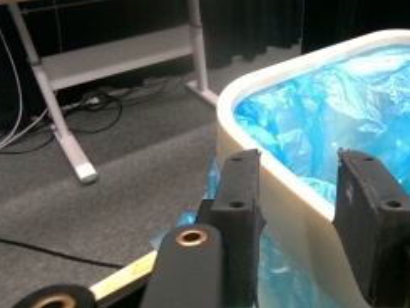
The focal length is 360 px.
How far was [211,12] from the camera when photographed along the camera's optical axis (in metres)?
2.093

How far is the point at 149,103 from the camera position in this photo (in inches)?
79.53

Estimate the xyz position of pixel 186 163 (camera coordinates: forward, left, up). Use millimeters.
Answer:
(1588, 72, -40)

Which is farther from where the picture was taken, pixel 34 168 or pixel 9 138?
pixel 9 138

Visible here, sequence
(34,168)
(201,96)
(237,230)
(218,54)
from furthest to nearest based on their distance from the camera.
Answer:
(218,54) > (201,96) > (34,168) > (237,230)

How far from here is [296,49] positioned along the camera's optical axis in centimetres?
249.1

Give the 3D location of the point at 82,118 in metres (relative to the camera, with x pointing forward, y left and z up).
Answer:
(1.942, 0.599, 0.179)

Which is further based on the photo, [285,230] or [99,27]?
[99,27]

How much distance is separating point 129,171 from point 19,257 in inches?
19.39

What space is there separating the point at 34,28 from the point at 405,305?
190.6cm

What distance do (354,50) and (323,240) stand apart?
0.151 m

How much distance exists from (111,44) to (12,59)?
0.405 metres

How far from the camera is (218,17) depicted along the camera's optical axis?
7.004 ft

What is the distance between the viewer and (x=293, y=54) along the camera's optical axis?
95.49 inches

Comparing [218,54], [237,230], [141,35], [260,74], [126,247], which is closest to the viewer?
[237,230]

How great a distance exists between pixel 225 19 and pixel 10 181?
1394 mm

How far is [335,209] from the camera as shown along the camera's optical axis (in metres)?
0.094

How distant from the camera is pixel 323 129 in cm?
18.9

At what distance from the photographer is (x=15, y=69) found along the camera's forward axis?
67.72 inches

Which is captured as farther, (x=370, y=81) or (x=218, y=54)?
(x=218, y=54)

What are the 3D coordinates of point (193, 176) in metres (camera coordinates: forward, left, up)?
(1.520, 0.042, -0.093)

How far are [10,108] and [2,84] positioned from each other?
112mm

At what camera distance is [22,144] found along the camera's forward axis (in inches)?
70.74
